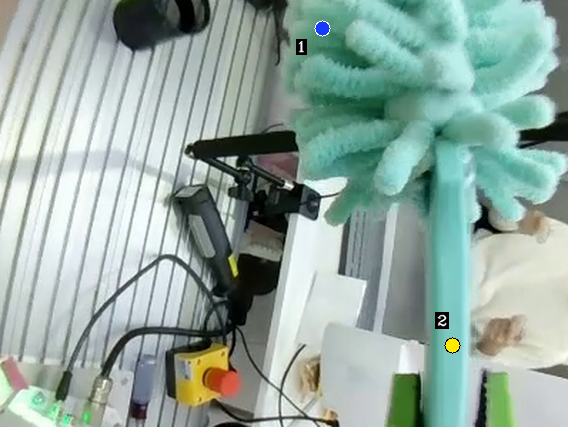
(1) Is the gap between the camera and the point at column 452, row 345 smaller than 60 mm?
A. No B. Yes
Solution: A
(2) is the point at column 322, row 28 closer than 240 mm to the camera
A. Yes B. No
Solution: A
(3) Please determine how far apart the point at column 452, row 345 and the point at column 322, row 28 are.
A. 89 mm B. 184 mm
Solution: A
